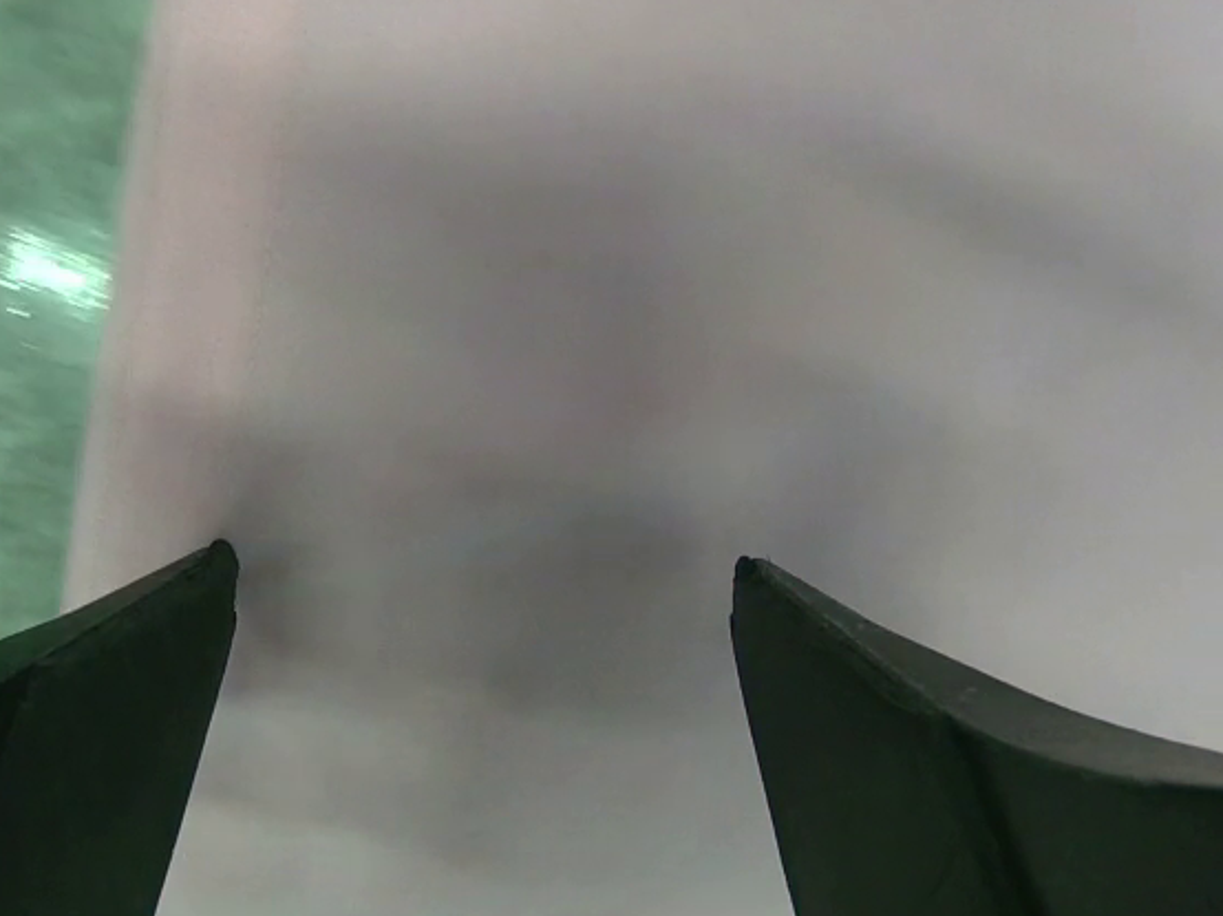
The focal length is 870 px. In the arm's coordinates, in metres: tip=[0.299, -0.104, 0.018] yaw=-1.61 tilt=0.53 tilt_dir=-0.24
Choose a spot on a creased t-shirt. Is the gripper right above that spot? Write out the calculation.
Creased t-shirt: at (570, 274)
Where the gripper would land: (478, 551)
Gap right in the image ≈ 0.015 m
Gap up in the image ≈ 0.049 m
Image right, in the arm's axes = (cos(yaw), sin(yaw)) = (cos(-1.61), sin(-1.61)) = (-0.039, -0.999)
Image up, in the arm's axes = (-sin(yaw), cos(yaw)) = (0.999, -0.039)
Move = gap right × image right + gap up × image up = 0.015 × (-0.039, -0.999) + 0.049 × (0.999, -0.039) = (0.048, -0.017) m
New position = tip + move = (0.299, -0.104) + (0.048, -0.017) = (0.347, -0.121) m
Length of the move = √(0.048² + (-0.017)²) = 0.051 m
Lined up (within 0.02 m)? 0.051 ≥ 0.02, so no
